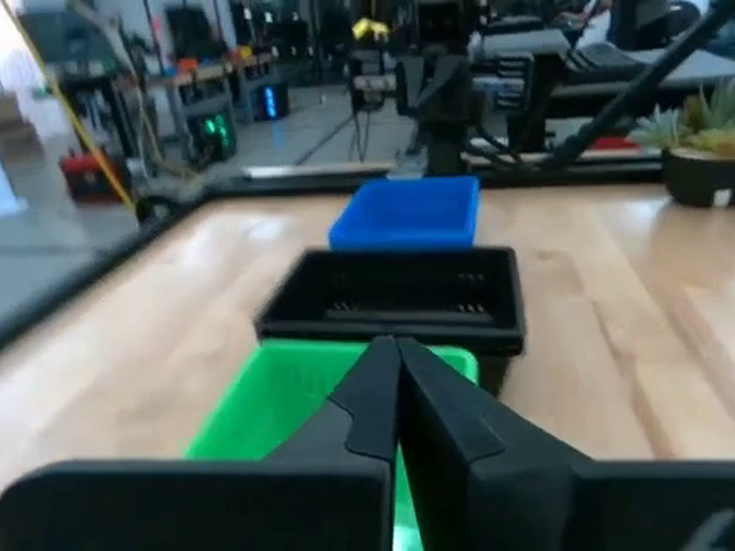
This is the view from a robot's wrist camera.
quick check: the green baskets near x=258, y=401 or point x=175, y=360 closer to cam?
The green baskets near x=258, y=401
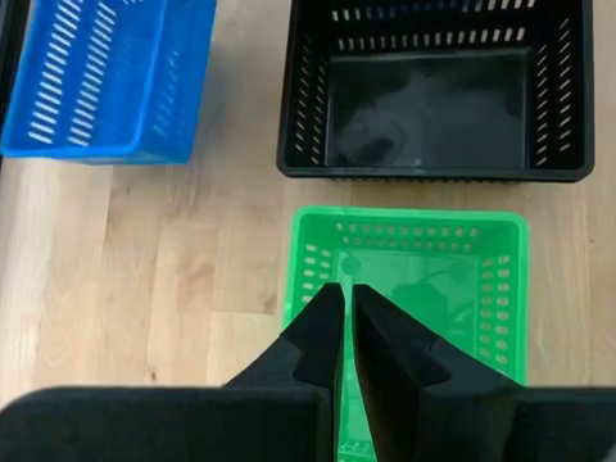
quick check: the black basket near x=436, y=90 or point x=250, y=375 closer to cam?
Point x=250, y=375
